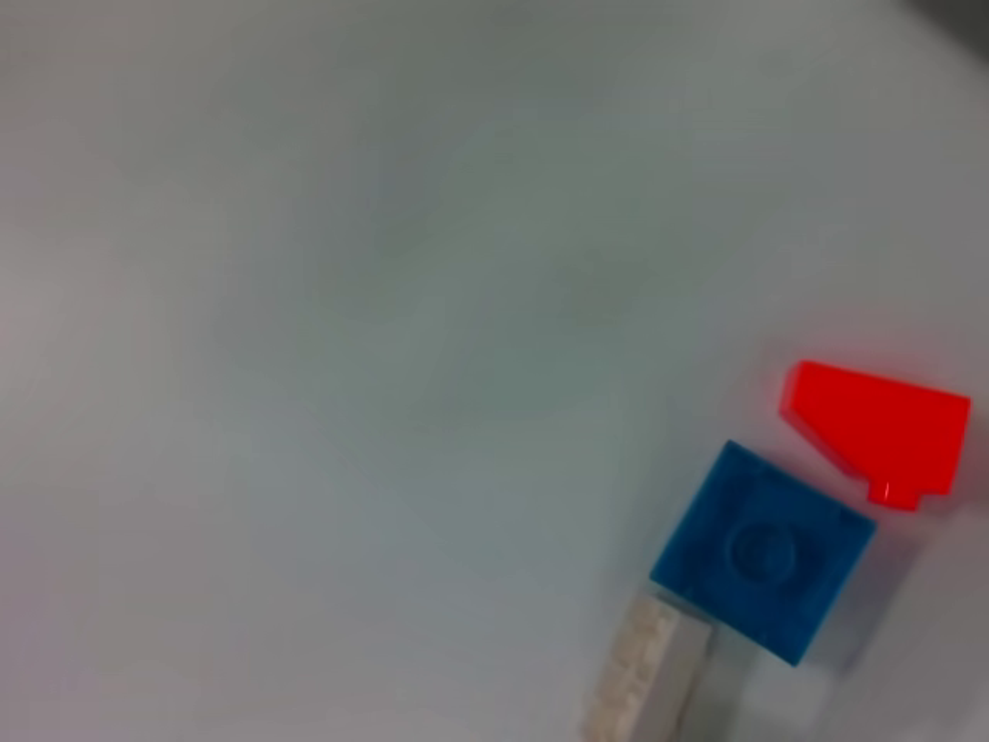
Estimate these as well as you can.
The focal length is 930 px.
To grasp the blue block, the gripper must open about 1.3 inches.
